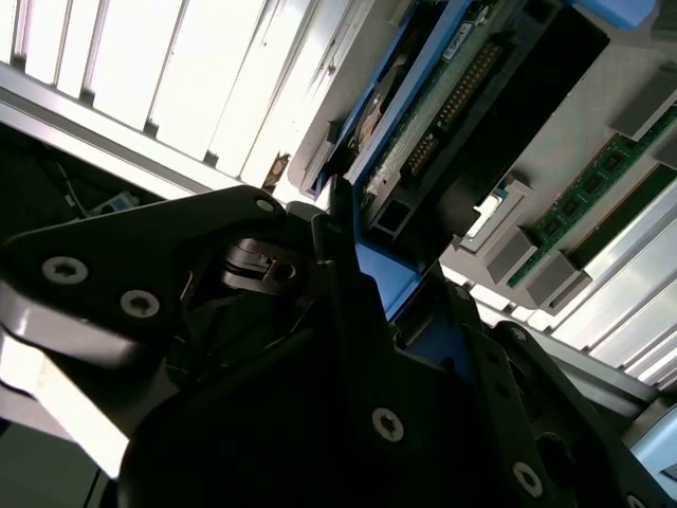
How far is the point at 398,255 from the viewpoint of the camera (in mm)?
137

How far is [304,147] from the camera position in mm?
256

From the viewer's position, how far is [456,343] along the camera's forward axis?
0.104m

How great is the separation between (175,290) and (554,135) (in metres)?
0.243

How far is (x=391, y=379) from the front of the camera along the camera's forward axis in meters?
0.074

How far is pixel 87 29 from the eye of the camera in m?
0.232

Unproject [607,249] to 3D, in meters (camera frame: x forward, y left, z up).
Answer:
(0.288, -0.188, 0.002)

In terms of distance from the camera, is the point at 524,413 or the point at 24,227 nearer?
the point at 524,413

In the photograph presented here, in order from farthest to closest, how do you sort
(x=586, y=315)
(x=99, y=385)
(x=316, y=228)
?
(x=586, y=315) → (x=316, y=228) → (x=99, y=385)

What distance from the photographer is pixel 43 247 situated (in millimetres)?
69

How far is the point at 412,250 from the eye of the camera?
13.8 cm

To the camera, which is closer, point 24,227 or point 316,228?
point 316,228

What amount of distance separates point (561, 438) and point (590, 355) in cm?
29.2

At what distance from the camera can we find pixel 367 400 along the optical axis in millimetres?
67

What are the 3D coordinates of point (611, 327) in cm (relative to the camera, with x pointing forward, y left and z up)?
(32.2, -21.4, -5.9)

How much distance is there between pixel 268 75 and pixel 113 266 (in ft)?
0.654

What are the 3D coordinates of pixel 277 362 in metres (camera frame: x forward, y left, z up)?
(0.076, 0.011, -0.020)

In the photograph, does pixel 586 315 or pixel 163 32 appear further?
pixel 586 315

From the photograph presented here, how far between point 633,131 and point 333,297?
222 millimetres

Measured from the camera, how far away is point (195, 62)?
239 mm

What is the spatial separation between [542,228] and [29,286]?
0.269 meters

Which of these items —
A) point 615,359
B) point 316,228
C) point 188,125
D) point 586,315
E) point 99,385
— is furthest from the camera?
point 615,359
